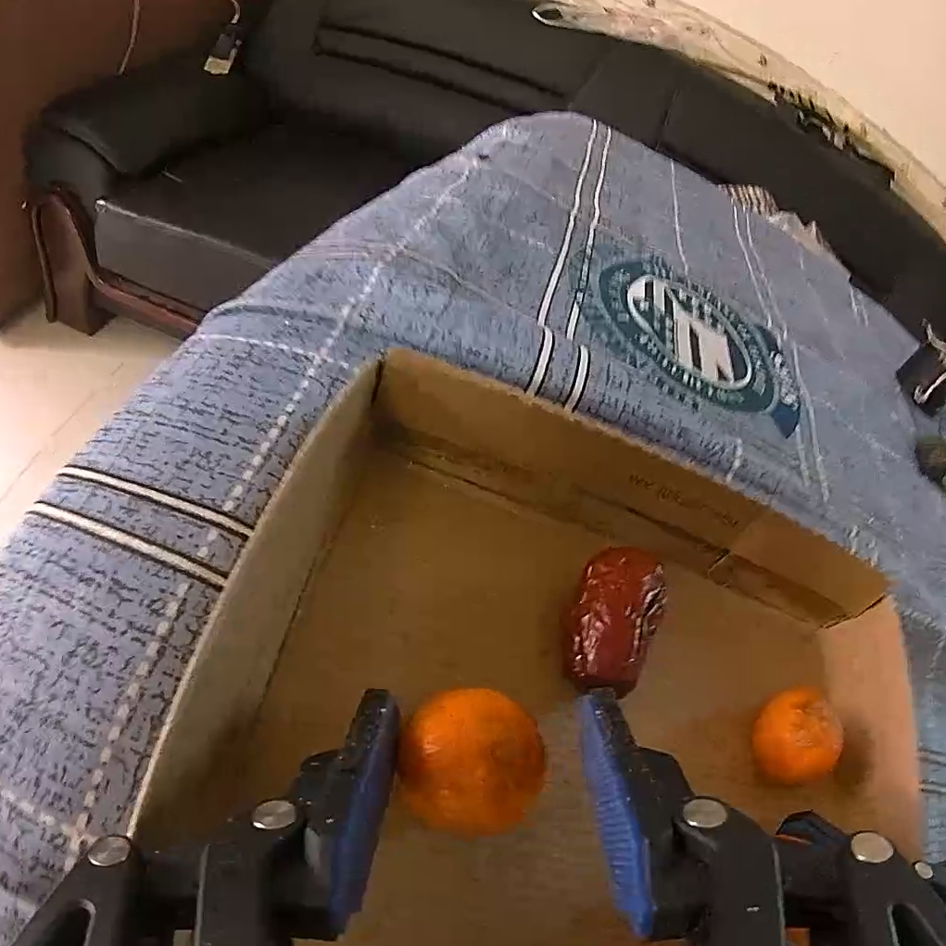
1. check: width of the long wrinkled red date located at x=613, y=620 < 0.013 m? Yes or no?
No.
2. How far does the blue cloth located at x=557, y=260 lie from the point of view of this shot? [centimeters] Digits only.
26.8
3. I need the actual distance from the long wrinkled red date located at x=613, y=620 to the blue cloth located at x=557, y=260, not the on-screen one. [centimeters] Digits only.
21.0
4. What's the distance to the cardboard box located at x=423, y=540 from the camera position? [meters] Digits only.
0.160
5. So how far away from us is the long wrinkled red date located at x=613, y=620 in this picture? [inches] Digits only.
5.7
